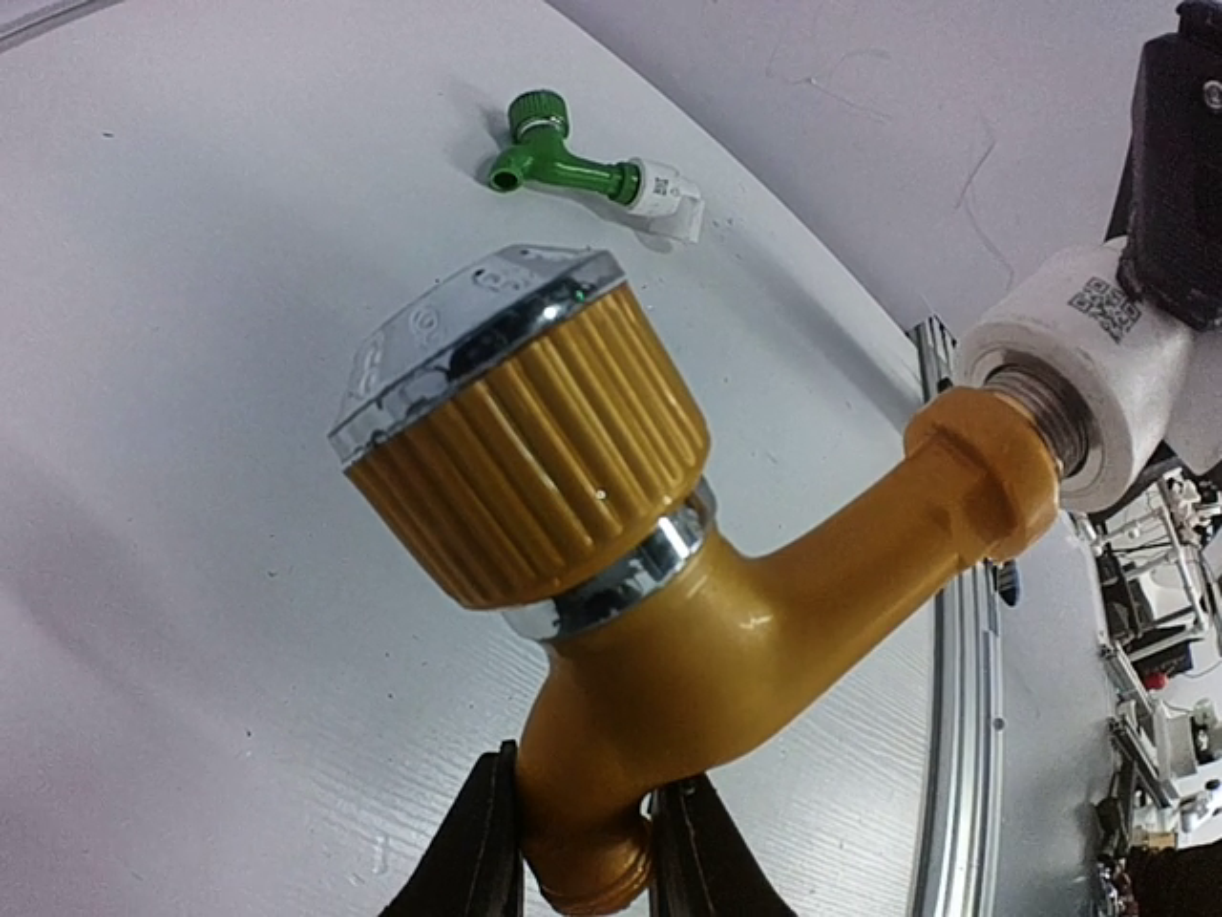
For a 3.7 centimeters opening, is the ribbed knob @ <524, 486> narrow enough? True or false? True.
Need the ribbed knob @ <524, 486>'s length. 3.3 centimeters.
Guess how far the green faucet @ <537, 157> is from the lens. 36.2 centimeters.
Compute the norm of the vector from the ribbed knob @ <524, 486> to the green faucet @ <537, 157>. 35.3 centimeters.
